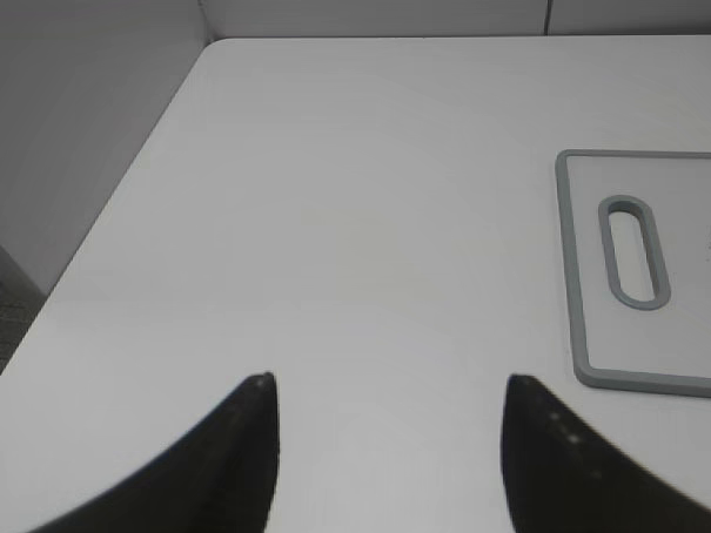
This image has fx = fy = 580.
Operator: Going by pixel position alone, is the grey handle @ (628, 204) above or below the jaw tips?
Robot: above
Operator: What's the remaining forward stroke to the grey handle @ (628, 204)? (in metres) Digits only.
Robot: 0.346
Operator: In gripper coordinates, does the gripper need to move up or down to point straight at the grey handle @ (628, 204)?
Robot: down
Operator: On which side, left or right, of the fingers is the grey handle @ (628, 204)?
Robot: right
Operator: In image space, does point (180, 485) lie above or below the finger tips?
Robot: below
